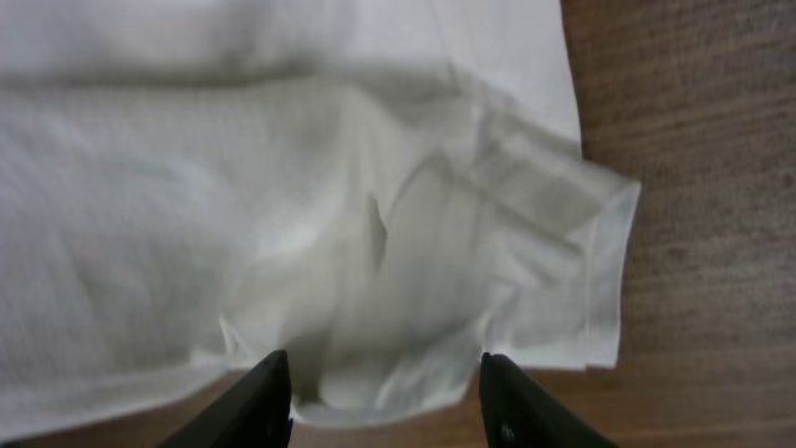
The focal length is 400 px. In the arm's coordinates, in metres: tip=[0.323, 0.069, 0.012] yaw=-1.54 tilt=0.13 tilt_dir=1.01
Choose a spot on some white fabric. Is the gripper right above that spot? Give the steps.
White fabric: pixel (366, 219)
Going straight down, the gripper lands at: (403, 306)
Error right in the image ≈ -0.011 m
Error up in the image ≈ 0.026 m
Image right, in the arm's axes = (cos(yaw), sin(yaw)) = (cos(-1.54), sin(-1.54)) = (0.031, -1.000)
Image up, in the arm's axes = (-sin(yaw), cos(yaw)) = (1.000, 0.031)
Move = error right * image right + error up * image up = -0.011 * (0.031, -1.000) + 0.026 * (1.000, 0.031) = (0.026, 0.012) m
Target = tip + move = (0.323, 0.069) + (0.026, 0.012) = (0.349, 0.081) m
Distance to move = sqrt(0.026^2 + 0.012^2) = 0.029 m
Lined up (within 0.02 m)? 0.029 >= 0.02, so no
